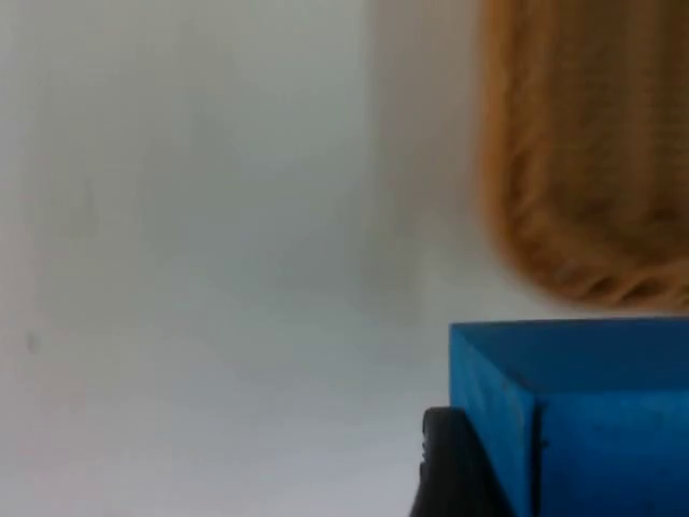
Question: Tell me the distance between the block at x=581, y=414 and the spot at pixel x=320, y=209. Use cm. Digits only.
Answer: 14.1

